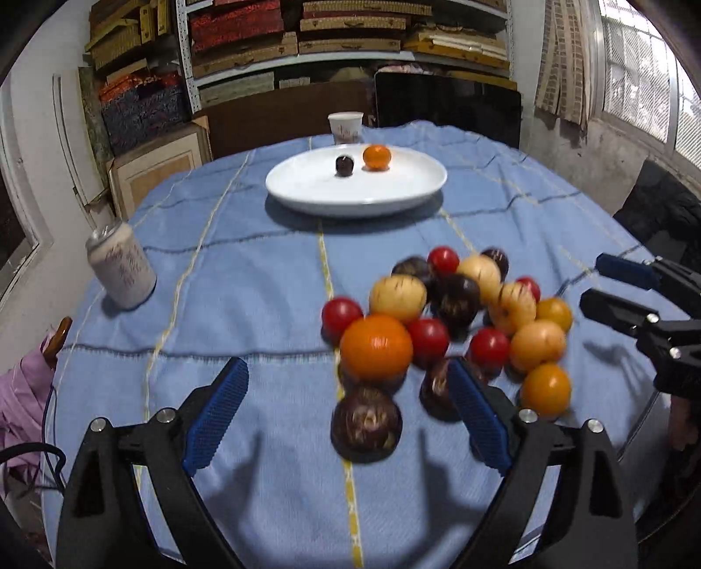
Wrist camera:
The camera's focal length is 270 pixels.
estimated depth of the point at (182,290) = 9.6 in
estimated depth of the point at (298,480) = 4.9 in
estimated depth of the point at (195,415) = 2.7 in
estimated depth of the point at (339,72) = 42.9 in
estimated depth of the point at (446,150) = 20.5 in
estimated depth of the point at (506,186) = 13.9 in
